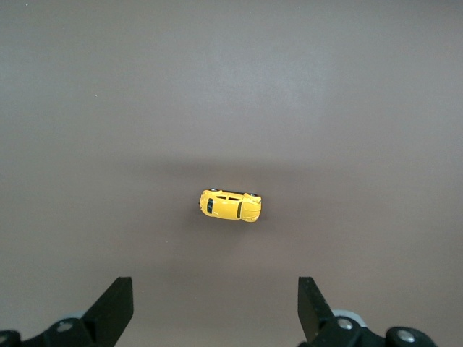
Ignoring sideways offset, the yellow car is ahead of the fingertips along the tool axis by thirty centimetres.
